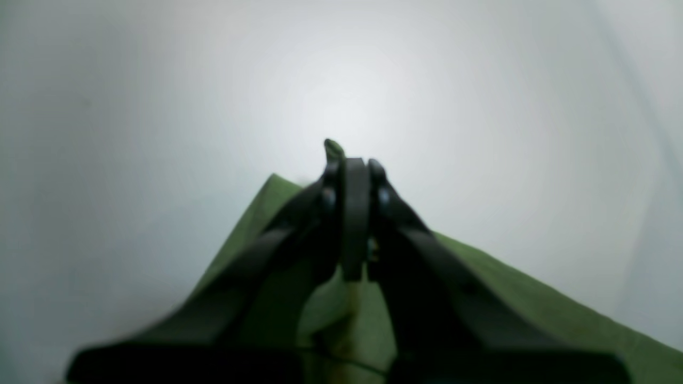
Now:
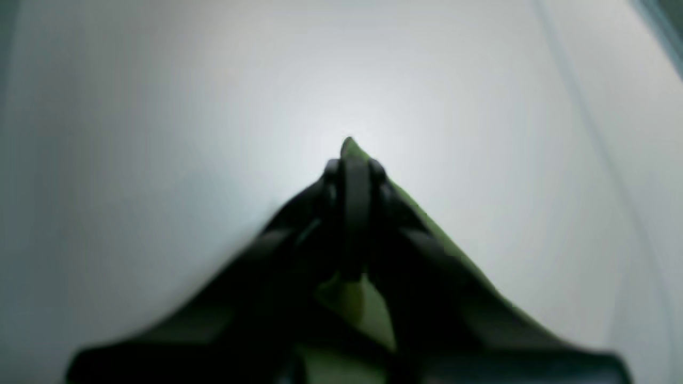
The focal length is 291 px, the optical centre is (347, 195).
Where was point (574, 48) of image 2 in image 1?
out of view
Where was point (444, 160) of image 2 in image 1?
[403, 136]
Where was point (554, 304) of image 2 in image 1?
[561, 286]
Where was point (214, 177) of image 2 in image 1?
[113, 229]
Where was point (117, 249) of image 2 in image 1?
[32, 330]
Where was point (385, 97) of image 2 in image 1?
[312, 69]
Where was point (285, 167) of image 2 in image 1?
[195, 197]
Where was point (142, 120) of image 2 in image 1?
[16, 182]
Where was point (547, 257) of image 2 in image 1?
[551, 231]
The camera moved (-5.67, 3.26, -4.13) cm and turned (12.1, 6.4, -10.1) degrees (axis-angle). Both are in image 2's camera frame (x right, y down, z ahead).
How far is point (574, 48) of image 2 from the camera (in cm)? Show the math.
Match in image 1: out of view, so can't triangulate
Depth by eye ≈ 30.2 cm
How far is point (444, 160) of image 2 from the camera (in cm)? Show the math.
Match in image 1: (403, 136)
Lens distortion: small
With the camera's turn undone = (403, 136) rotated by (-12.1, -6.4, 10.1) degrees = (373, 206)
Shift in x = 373 - 444 = -71 px
Pixels from centre = 373 - 347 = 26 px
Depth = (focal length × move right - pixels from centre × move ahead) / shift = (291 × (-5.67) - 26 × (-4.13)) / (-71) = (-1649.97 - (-107.38)) / (-71) = -1542.59 / (-71) = 21.7 cm
